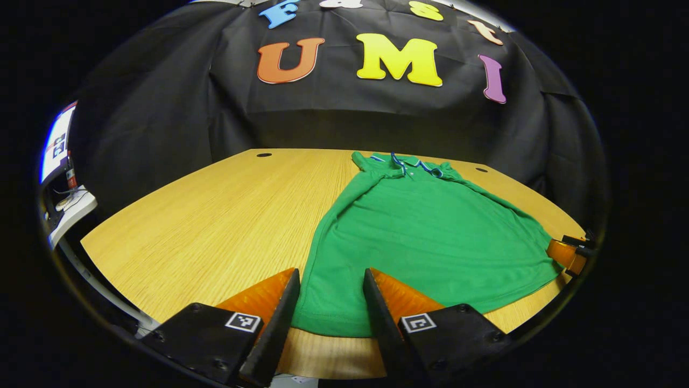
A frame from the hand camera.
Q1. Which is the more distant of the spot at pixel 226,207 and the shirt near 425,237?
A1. the spot at pixel 226,207

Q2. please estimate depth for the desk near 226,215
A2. ~20.5 cm

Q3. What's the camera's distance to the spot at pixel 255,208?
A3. ~23.0 cm

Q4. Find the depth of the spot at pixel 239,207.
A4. ~22.8 cm

